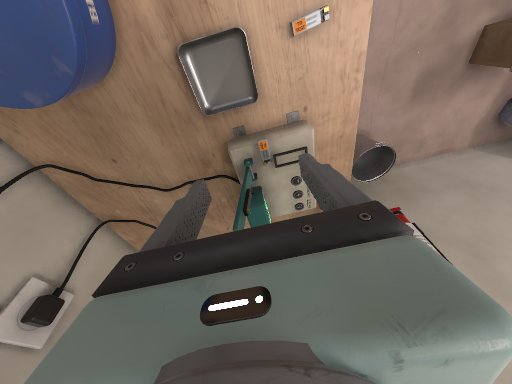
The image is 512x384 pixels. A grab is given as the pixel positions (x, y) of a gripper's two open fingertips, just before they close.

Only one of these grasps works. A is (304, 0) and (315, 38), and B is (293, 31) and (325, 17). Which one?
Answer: A

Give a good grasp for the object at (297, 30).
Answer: [[306, 1], [311, 39]]

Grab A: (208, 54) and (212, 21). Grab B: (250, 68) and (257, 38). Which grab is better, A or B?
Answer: A

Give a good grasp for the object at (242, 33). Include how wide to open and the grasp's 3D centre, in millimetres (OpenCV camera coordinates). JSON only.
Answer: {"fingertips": [[185, 86], [203, 80]], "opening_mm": 29, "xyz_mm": [-94, -167, 285]}

